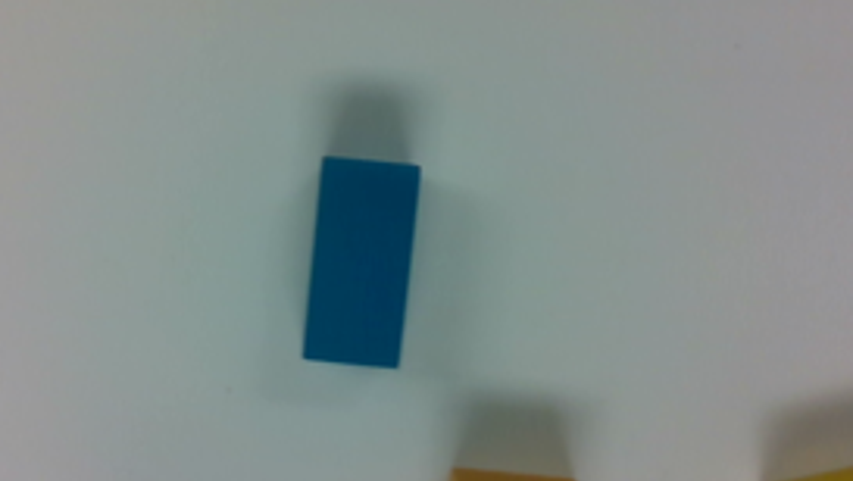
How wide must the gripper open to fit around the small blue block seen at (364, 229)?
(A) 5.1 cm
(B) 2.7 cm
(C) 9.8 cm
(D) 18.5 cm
B
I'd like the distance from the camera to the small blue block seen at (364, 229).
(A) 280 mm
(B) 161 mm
A
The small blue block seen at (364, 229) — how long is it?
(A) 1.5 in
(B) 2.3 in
B
